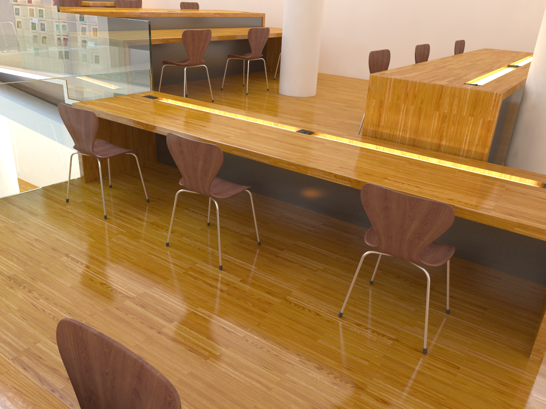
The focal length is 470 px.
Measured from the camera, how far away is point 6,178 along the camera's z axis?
3.25 m

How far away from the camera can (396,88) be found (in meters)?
2.81

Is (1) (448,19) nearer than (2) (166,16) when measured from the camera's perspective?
No

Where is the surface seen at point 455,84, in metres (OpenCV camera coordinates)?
(1.02, -0.67, 2.66)

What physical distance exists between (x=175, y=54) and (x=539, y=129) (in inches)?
157

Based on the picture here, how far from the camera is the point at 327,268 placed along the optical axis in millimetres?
2653

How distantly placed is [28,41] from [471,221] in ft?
14.1

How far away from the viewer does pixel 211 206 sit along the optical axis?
11.0 feet

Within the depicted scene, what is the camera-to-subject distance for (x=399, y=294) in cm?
246

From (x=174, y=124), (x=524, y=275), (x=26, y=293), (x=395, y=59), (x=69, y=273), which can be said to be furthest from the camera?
(x=395, y=59)

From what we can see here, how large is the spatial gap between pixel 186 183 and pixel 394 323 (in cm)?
129

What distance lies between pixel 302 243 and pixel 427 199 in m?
1.19

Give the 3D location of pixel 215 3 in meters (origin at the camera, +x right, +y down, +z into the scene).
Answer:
(-0.95, -3.30, 7.77)

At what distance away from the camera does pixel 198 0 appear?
7.94 meters

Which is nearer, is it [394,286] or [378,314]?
[378,314]

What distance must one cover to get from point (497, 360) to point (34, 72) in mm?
4674

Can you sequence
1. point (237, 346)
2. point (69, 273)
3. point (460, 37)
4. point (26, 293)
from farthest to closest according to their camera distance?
point (460, 37), point (69, 273), point (26, 293), point (237, 346)

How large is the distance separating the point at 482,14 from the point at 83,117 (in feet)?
16.1

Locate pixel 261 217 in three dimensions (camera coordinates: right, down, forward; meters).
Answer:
(-0.08, 0.09, 3.22)

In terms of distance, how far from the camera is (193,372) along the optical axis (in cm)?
187

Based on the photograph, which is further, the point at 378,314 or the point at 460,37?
the point at 460,37

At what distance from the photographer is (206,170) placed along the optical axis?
7.97 feet

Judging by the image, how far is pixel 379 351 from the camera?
2.05 metres
